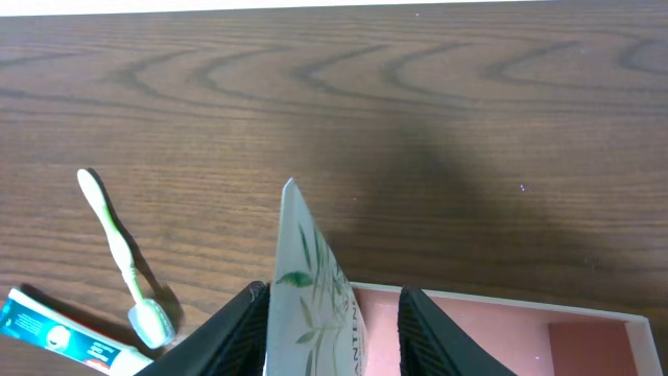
Question: Would moving right or moving left take the gripper away from the Pantene tube seen at x=33, y=324?
Answer: Right

Question: Versus the toothbrush seen at x=151, y=325, is the Pantene tube seen at x=33, y=324 further right or further left in the image?
Answer: Left

